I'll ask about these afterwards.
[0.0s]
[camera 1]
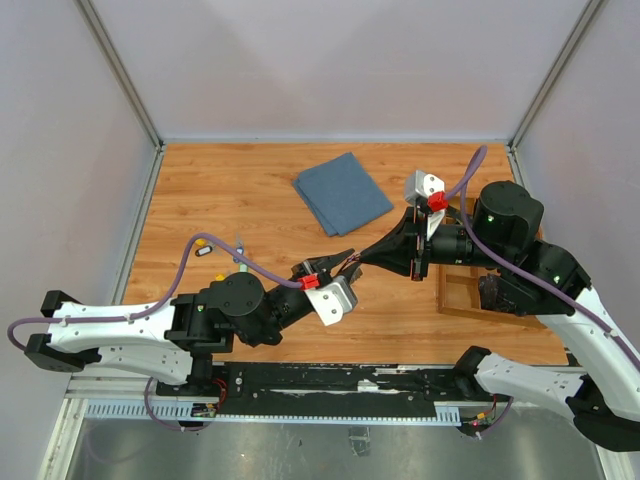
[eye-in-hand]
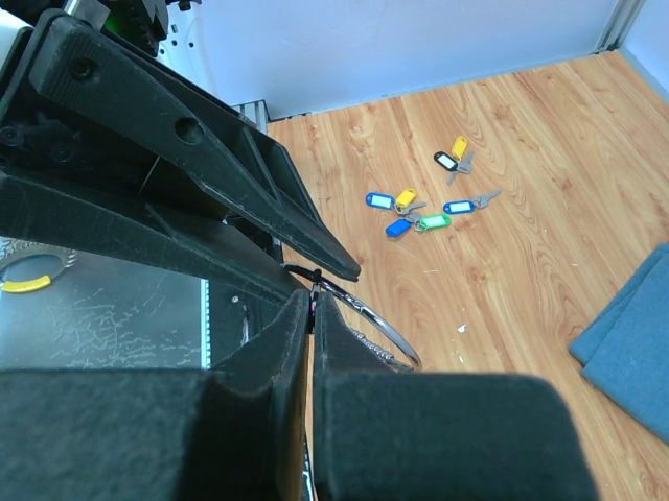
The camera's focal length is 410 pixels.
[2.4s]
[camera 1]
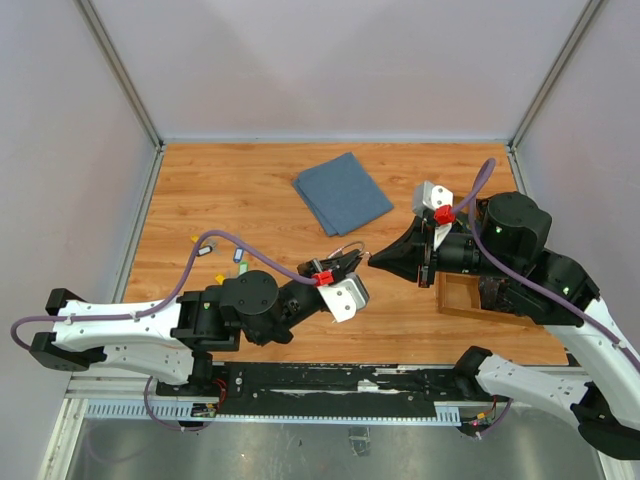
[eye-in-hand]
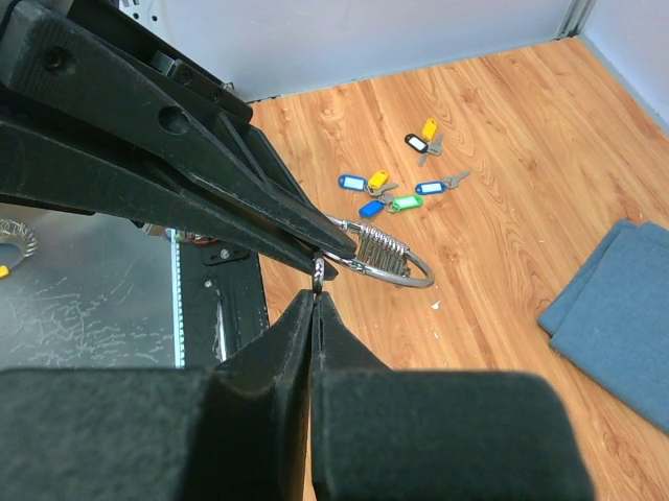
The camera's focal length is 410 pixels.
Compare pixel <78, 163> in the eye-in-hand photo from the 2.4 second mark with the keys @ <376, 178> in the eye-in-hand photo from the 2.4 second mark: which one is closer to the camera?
pixel <78, 163> in the eye-in-hand photo from the 2.4 second mark
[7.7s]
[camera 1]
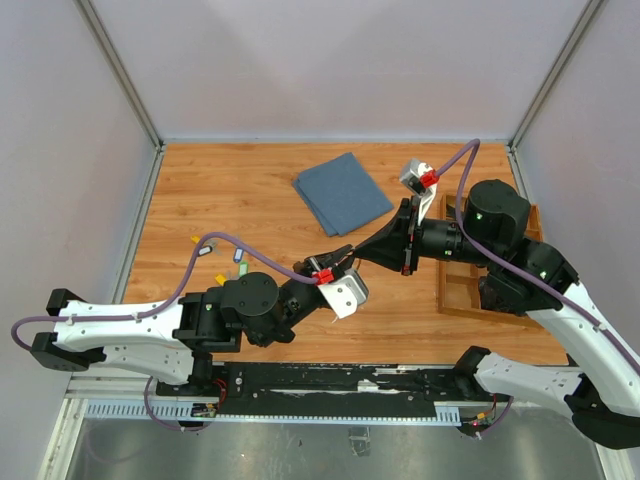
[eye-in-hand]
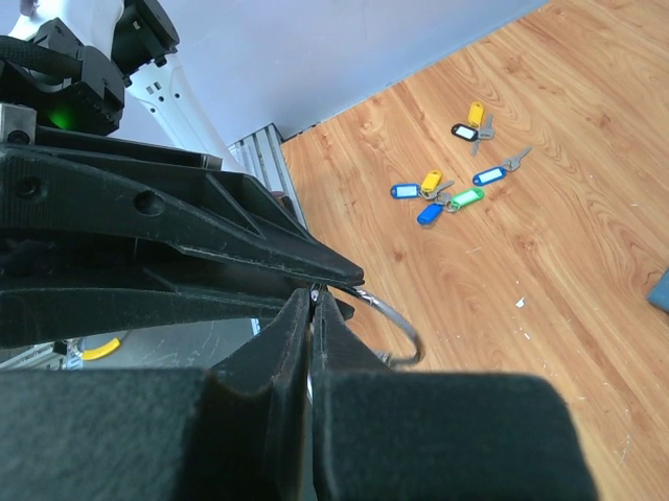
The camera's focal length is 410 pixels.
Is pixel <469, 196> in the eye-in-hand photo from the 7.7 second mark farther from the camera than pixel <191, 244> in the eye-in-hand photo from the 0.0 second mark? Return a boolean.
true
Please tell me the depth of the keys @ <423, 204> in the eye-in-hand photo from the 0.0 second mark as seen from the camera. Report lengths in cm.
approximately 65.7 cm
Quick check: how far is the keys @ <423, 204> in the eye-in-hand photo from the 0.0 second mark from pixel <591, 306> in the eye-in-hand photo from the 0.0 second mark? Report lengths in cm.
approximately 27.6 cm
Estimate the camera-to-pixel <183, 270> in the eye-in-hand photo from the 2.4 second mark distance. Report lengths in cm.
approximately 60.5 cm
